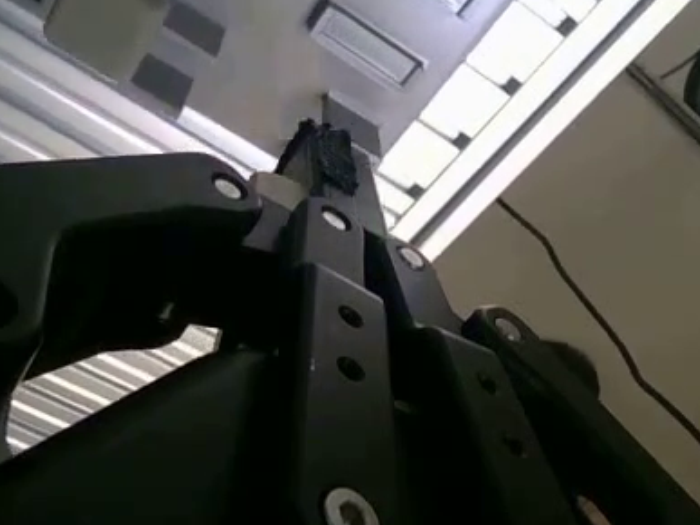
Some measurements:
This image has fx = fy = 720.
- As seen in the photo, which lies farther from the camera: point 628,120 or point 570,60?
- Point 628,120.
- Does point 342,22 lie farther from the camera than point 597,113? Write 1 for yes and 0 for no.
- 0
- Point 558,279 is how far from the camera? (Unit: centimeters)
- About 146 centimeters.
- Under 9.5 centimeters from the camera, point 87,439? Write 1 for yes and 0 for no.
- 1
- Point 628,120 from point 558,279, distance? (Unit: centimeters)
- About 36 centimeters.
- what depth is point 637,377 at
(Unit: centimeters)
- About 164 centimeters.
- distance from point 597,113 to point 570,60? (Unit: centimeters)
- About 93 centimeters.
